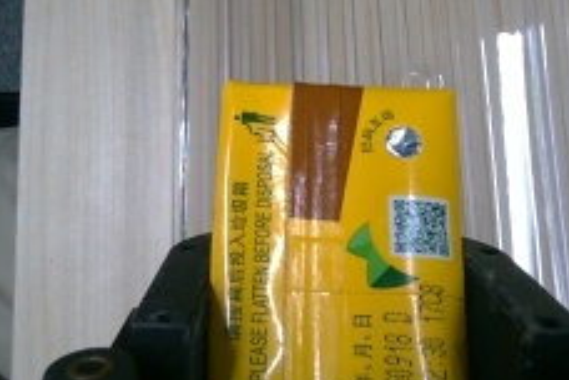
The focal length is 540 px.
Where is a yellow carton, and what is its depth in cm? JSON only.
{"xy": [335, 341], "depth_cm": 7.0}
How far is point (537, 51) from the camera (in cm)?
21.3
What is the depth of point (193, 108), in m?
0.212
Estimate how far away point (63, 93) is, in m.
0.214
